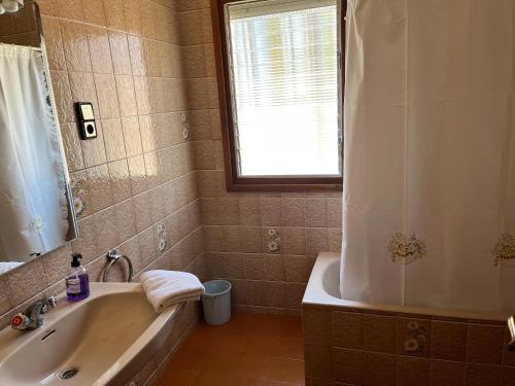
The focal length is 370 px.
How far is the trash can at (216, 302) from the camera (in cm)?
260.4
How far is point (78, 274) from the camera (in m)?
1.440
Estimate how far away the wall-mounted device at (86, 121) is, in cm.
162.2
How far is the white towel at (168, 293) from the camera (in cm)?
139.6
